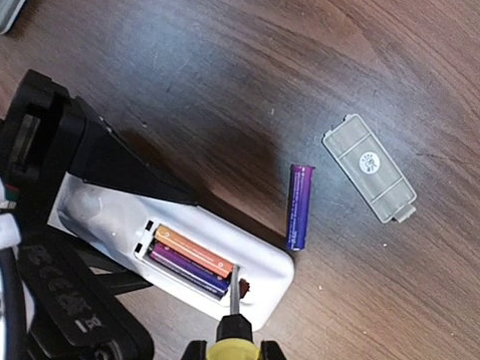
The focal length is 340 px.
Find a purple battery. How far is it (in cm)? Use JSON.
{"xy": [299, 172], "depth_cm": 16.7}
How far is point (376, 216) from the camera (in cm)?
16.8
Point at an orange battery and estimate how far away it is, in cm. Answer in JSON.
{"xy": [170, 238], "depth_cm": 16.7}
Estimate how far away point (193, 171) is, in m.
0.19
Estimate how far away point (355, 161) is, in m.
0.17
